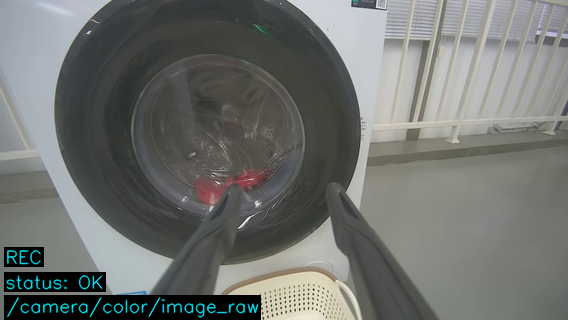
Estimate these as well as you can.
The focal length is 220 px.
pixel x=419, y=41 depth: 136 centimeters
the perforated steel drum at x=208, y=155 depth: 48 centimeters
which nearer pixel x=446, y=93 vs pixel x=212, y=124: pixel x=212, y=124
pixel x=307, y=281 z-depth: 55 centimeters
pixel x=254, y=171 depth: 51 centimeters
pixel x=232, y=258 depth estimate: 45 centimeters
